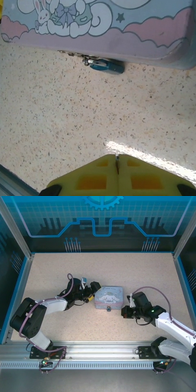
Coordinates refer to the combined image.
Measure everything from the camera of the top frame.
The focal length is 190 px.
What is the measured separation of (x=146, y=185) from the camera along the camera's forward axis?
72 millimetres

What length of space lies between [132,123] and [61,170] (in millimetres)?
123

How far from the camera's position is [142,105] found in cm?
17.8

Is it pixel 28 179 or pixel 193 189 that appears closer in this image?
pixel 193 189

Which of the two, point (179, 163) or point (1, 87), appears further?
point (1, 87)

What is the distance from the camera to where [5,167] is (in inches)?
13.18

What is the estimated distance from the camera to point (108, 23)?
0.368 feet

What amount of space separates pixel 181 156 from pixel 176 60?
0.324 feet

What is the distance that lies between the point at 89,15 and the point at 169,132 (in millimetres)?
118

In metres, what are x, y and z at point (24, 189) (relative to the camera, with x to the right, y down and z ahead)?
(-0.114, 0.143, 0.302)

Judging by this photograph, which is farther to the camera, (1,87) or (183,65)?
(1,87)

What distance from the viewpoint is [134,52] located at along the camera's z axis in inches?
4.02

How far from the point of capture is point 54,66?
0.839 feet

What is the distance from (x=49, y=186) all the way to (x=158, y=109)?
5.03 inches

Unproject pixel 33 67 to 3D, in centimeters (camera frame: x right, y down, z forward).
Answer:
(-9.4, -4.5, 28.3)

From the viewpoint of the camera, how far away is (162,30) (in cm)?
9.2

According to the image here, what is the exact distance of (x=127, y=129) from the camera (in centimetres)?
18.9

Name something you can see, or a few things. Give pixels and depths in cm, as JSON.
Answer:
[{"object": "padlock", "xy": [105, 65], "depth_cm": 17.3}, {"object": "box", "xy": [162, 31], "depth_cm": 9.2}, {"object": "key", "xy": [116, 165], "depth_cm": 7.7}]
